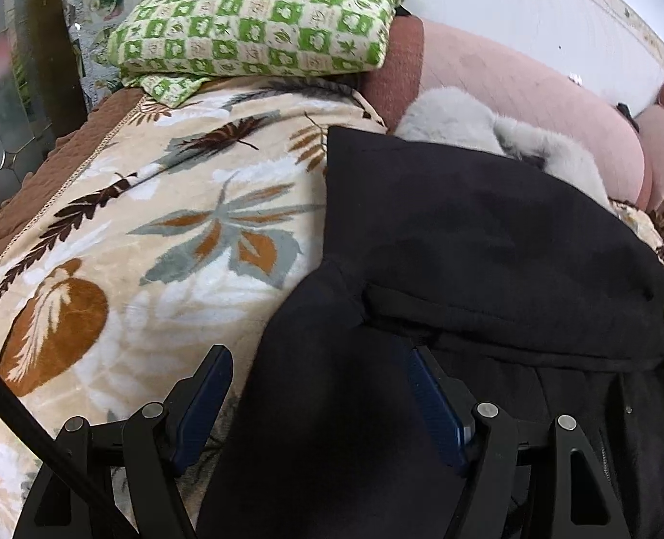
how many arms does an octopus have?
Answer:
eight
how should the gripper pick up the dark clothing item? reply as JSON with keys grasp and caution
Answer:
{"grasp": "pinch a fold of the fabric and lift slowly", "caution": "keep the jaws clear of the zip"}
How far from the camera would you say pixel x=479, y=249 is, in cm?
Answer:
15.8 cm
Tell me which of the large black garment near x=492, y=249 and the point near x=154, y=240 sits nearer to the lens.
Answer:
the large black garment
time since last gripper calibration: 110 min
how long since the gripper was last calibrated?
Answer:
110 minutes
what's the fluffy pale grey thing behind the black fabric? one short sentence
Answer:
It looks like a piece of pale grey faux fur, maybe a fur trim or a soft plush item.
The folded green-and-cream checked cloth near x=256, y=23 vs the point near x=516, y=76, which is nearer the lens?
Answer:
the folded green-and-cream checked cloth
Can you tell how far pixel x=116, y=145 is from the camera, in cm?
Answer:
32.3 cm
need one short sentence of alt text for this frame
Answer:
A two-jawed gripper hovers over a black garment lying on a leaf-patterned bed cover.
